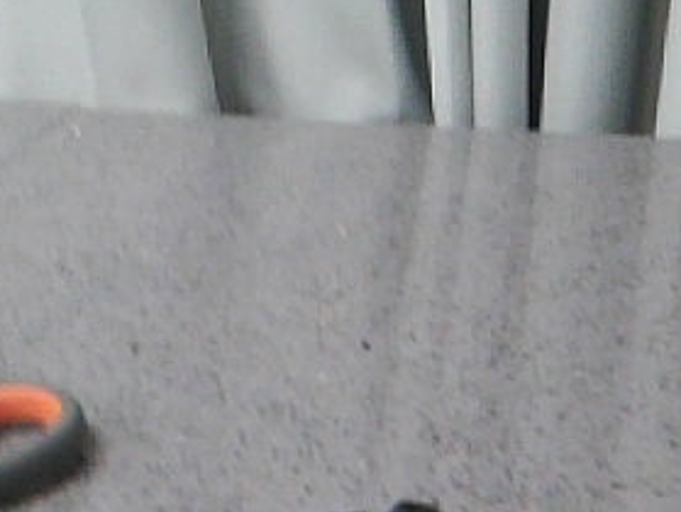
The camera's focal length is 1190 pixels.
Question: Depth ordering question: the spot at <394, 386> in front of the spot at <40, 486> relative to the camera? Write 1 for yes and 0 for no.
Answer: 0

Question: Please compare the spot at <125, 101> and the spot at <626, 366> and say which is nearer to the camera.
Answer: The spot at <626, 366>.

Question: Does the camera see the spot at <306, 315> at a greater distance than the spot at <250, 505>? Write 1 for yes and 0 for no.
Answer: 1

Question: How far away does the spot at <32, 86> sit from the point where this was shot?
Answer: 25.7 inches.

